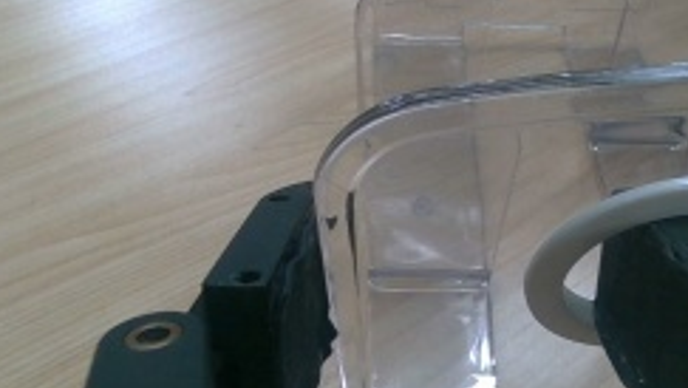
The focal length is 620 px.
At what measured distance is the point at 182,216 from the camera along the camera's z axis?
26.1 centimetres

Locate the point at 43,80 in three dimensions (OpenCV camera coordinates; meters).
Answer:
(-0.147, -0.055, 0.331)

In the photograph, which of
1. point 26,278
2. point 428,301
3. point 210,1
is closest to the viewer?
point 428,301

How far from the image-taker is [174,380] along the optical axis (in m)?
0.07

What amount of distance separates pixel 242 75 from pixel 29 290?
0.14 metres

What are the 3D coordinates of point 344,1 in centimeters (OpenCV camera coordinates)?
(0.2, -11.1, 36.9)

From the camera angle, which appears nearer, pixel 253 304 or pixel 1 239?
pixel 253 304

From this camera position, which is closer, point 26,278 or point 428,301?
point 428,301

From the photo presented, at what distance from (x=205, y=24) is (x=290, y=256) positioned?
298 millimetres

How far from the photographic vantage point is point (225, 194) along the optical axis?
268 millimetres

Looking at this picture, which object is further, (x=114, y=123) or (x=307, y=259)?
(x=114, y=123)

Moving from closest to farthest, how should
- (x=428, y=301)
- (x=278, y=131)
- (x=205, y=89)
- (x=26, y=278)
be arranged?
(x=428, y=301) → (x=26, y=278) → (x=278, y=131) → (x=205, y=89)

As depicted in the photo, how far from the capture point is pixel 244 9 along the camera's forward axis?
36.7 centimetres

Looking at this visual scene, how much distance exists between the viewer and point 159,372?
0.231 feet

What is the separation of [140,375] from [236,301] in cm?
1.4

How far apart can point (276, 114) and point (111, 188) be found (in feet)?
0.26

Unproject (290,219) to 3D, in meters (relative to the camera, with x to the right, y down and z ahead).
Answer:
(-0.008, 0.004, 0.094)

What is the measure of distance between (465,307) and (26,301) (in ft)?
0.52

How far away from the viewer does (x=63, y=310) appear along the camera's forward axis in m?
0.23

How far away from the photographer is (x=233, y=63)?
33.2 cm

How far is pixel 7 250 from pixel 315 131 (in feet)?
0.43

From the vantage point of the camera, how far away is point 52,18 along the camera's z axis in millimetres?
371

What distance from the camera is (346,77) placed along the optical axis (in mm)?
318
